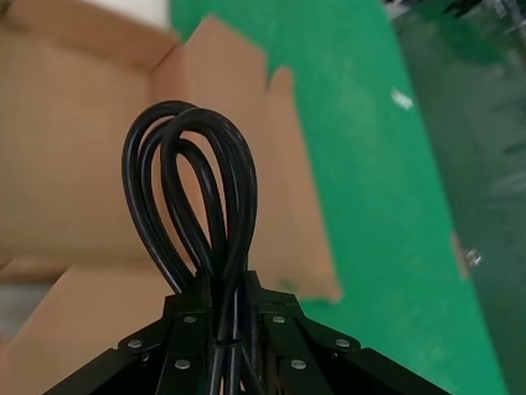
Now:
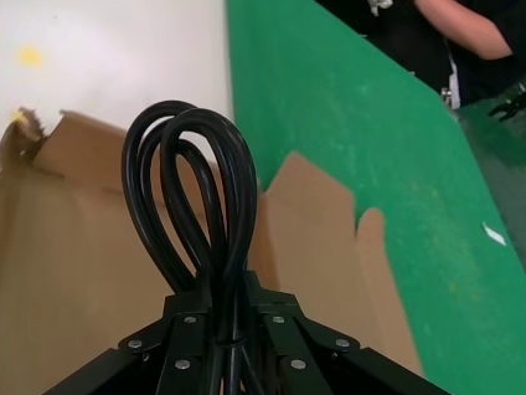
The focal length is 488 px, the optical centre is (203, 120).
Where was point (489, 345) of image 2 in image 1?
[377, 174]
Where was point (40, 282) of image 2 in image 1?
[17, 96]
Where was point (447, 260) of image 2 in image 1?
[351, 113]
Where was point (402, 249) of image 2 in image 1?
[310, 101]
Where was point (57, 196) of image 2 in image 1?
[25, 43]
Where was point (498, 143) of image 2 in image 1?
[456, 42]
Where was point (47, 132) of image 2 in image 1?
out of view
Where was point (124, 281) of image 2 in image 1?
[78, 102]
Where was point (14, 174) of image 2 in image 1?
out of view
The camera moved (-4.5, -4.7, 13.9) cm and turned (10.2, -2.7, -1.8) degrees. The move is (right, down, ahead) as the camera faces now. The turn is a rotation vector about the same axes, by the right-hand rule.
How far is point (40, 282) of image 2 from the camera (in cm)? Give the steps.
In image 1: (17, 96)
Lens distortion: small
Without the rotation = (17, 96) rotated by (-10.2, 2.7, 1.8) degrees = (41, 177)
Parallax in y = 177 - 282 = -105 px
Pixels from centre = 177 - 120 = 57 px
Depth = (focal length * move down - pixels from centre * move ahead) / parallax = (488 * (-4.7) - 57 * 13.9) / (-105) = (-2293.6 - 792.3) / (-105) = -3085.9 / (-105) = 29.4 cm
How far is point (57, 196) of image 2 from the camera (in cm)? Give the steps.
In image 1: (25, 43)
Lens distortion: small
Without the rotation = (25, 43) rotated by (-10.2, 2.7, 1.8) degrees = (54, 126)
Parallax in y = 126 - 196 = -70 px
Pixels from centre = 126 - 120 = 6 px
Depth = (focal length * move down - pixels from centre * move ahead) / parallax = (488 * (-4.7) - 6 * 13.9) / (-70) = (-2293.6 - 83.4) / (-70) = -2377 / (-70) = 34.0 cm
